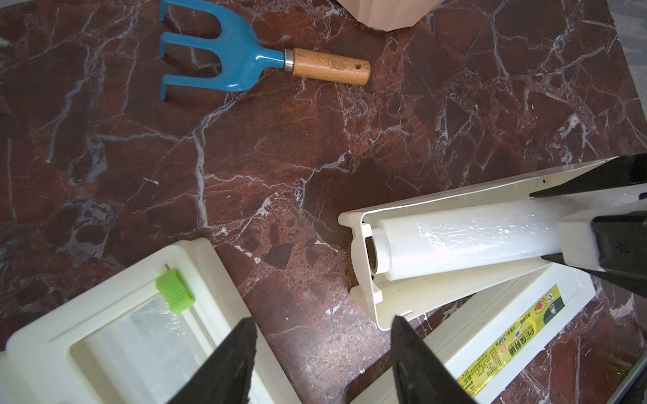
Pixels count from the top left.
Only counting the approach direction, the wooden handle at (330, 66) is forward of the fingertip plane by 19.0 cm.
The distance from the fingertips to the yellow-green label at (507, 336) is 27.8 cm.
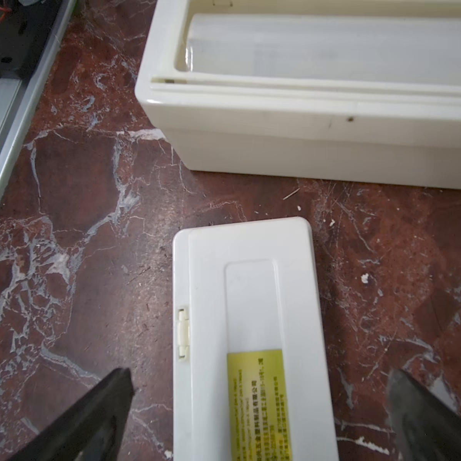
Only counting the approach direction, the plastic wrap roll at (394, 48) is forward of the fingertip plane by 9.9 cm.
